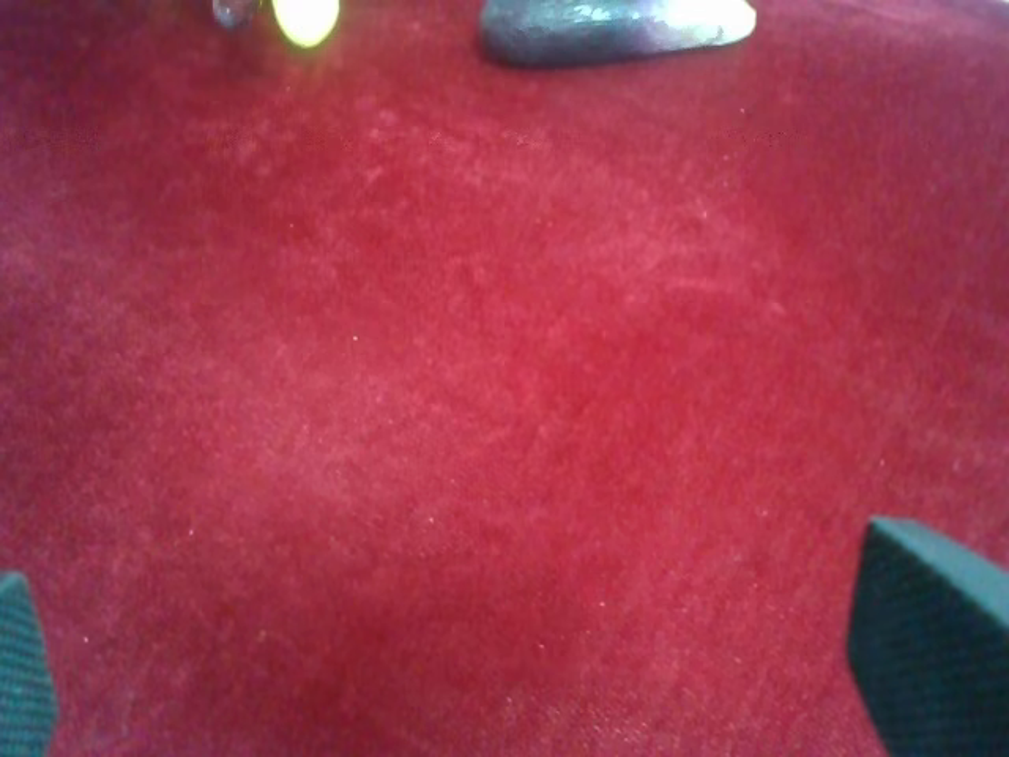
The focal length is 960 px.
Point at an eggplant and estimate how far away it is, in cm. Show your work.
Pixel: (615, 29)
Edges: (481, 33), (749, 33)
Size in the image = 749 - 481 = 268 px
True size ≈ 15.3 cm
Depth = focal length * true size / size in the image = 960 * 15.3 / 268 = 54.8 cm
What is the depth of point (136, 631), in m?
0.385
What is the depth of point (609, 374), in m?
0.440
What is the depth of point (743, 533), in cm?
39.2
